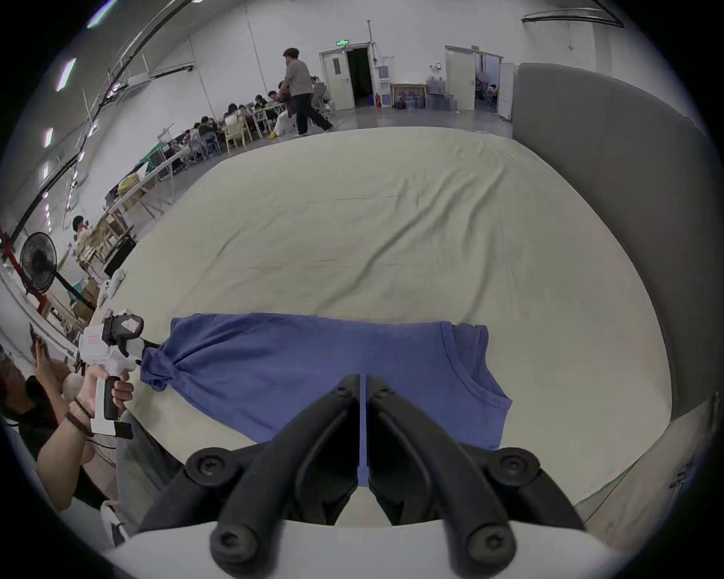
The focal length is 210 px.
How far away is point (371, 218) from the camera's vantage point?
430 mm

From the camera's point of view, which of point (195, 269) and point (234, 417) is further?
point (195, 269)

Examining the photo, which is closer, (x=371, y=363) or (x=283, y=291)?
(x=371, y=363)

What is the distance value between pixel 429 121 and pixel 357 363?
16.111 feet

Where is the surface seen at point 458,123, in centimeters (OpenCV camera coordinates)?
(202.4, -349.5, 331.4)

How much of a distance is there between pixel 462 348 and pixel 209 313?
42.4cm

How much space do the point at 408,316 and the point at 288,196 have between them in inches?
19.08

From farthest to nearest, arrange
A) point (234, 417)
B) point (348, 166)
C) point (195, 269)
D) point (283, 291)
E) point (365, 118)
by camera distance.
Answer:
1. point (365, 118)
2. point (348, 166)
3. point (195, 269)
4. point (283, 291)
5. point (234, 417)

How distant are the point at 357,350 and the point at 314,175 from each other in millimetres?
584

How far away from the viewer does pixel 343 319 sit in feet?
0.97

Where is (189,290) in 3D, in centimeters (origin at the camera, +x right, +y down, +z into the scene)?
(-38.6, 0.0, 38.2)

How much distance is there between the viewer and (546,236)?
348 millimetres

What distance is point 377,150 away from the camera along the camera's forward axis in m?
0.70

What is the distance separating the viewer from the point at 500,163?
0.58m

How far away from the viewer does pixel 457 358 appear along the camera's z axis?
0.24m

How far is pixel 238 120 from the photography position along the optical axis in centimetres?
336.0

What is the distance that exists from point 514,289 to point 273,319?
1.245 ft

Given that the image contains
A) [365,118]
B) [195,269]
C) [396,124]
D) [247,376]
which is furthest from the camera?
[365,118]

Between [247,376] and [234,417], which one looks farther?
[247,376]

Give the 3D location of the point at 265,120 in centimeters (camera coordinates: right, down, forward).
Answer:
(-232.2, -408.5, 378.0)

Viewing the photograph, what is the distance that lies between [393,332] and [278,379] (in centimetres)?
16.0

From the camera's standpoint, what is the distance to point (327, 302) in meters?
0.32

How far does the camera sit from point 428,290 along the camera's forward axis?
12.16 inches
